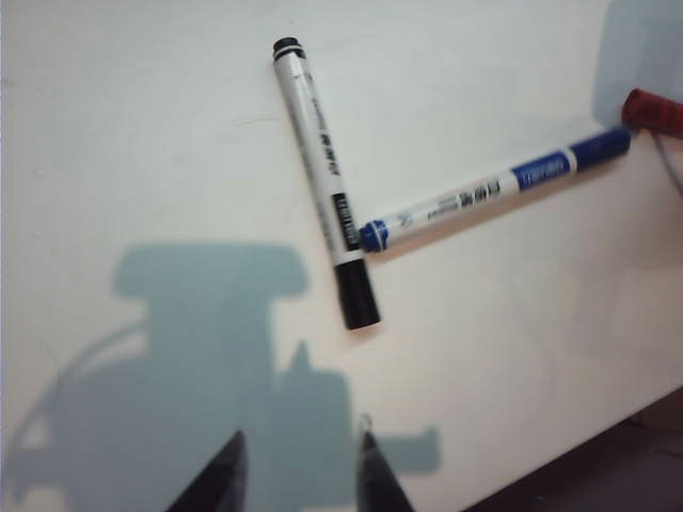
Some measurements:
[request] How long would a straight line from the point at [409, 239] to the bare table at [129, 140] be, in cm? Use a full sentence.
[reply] As the crow flies, the point at [409, 239] to the bare table at [129, 140] is 14.5 centimetres.
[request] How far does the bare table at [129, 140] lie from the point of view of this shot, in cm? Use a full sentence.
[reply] The z-distance from the camera to the bare table at [129, 140] is 23.6 centimetres.
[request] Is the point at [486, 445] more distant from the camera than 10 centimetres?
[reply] yep
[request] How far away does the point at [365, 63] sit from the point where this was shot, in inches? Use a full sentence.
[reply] Seen from the camera, the point at [365, 63] lies at a depth of 10.0 inches.
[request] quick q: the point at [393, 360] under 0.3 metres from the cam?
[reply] yep
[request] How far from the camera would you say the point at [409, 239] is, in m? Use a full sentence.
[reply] The point at [409, 239] is at a depth of 0.241 metres.
